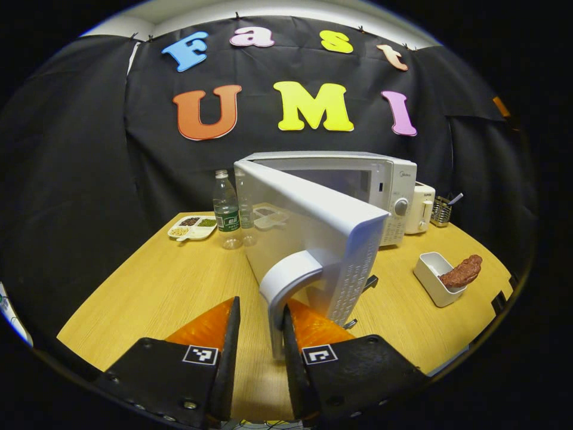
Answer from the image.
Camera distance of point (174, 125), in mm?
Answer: 614
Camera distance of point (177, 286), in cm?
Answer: 30.9
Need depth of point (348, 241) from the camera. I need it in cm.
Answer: 9.3
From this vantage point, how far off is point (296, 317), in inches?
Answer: 4.2
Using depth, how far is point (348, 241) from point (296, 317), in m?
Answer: 0.066
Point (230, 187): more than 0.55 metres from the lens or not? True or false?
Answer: False.
